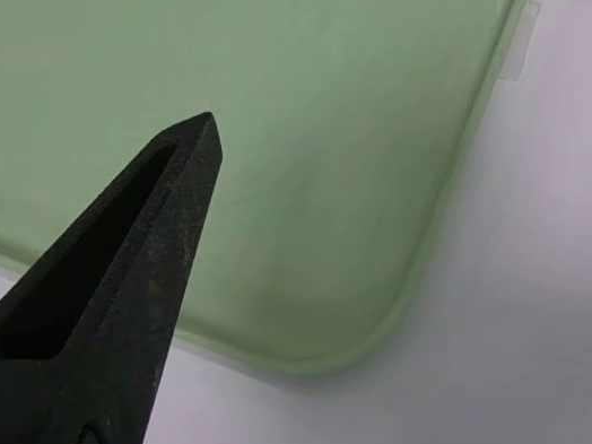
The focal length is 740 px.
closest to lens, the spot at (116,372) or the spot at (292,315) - The spot at (116,372)
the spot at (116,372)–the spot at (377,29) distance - 7.1 inches
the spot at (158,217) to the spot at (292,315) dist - 4.9 inches
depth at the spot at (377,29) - 9.5 inches
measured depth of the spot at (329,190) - 9.0 inches
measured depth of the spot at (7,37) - 11.2 inches
